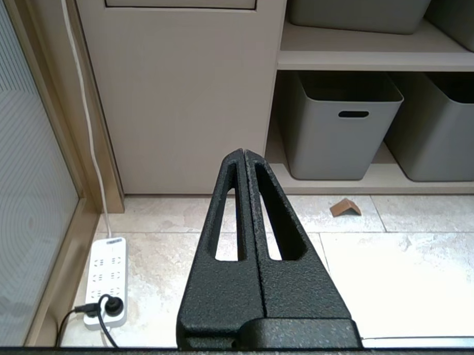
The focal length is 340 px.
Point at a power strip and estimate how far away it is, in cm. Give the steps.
Position in the image: (108, 264)
Endpoints: (87, 282), (126, 282)
Apparent size = 126 - 87 = 39 px
Real size ≈ 9.3 cm
Distance from the camera = focal length · real size / apparent size = 340 · 9.3 / 39 = 81.1 cm
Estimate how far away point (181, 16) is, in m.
0.666
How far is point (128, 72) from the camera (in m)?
0.748
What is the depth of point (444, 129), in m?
0.901
